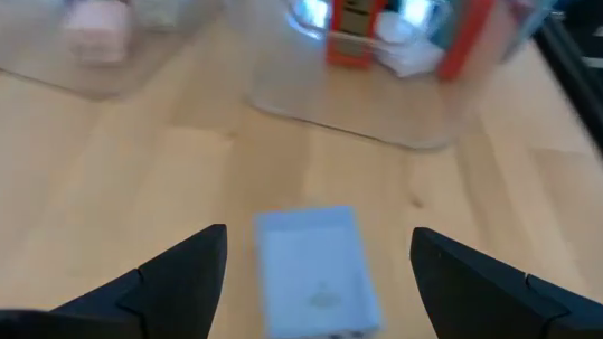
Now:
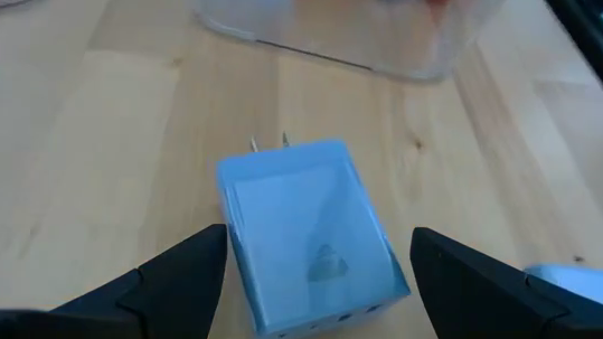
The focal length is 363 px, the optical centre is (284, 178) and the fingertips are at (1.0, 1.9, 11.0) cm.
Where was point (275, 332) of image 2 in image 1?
out of view
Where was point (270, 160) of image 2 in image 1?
[294, 217]
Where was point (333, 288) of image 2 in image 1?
[328, 314]
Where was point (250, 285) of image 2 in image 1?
[267, 307]
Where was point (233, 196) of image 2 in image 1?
[264, 242]
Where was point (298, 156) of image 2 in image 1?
[316, 214]
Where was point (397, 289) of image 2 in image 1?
[375, 319]
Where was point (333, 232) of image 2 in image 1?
[333, 274]
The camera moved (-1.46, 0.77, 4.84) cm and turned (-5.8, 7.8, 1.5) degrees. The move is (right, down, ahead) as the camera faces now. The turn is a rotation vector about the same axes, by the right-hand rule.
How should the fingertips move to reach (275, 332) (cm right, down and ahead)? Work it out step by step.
In image 1: out of view, so can't triangulate
Estimated depth ~ 9.2 cm
Right of the camera = (x - centre x) * depth / focal length = (275 - 284) * 9.2 / 363 = -0.2 cm
Down from the camera = (y - centre y) * depth / focal length = (332 - 178) * 9.2 / 363 = 3.9 cm
Offset = (right, down, depth) - fingertips = (-0.2, 3.9, 9.2) - (1.0, 1.9, 11.0) = (-1.2, 2.0, -1.8) cm
Would the fingertips close on that exact spot? maybe
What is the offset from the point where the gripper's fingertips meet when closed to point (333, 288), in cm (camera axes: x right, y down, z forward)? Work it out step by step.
In image 1: (328, 314)
Lens distortion: small
Corrected for the turn = (328, 314) rotated by (5.8, -7.8, -1.5) degrees = (281, 272)
Parallax in x = 281 - 333 = -52 px
Pixels from centre = 281 - 284 = -3 px
Depth = (focal length * move right - pixels from centre * move ahead) / parallax = (363 * (-1.46) - (-3) * 4.84) / (-52) = (-529.98 - (-14.52)) / (-52) = -515.46 / (-52) = 9.9 cm
Right of the camera = (x - centre x) * depth / focal length = (333 - 284) * 9.9 / 363 = 1.3 cm
Down from the camera = (y - centre y) * depth / focal length = (288 - 178) * 9.9 / 363 = 3.0 cm
Offset = (right, down, depth) - fingertips = (1.3, 3.0, 9.9) - (1.0, 1.9, 11.0) = (0.3, 1.1, -1.1) cm
Would the fingertips close on that exact spot? yes
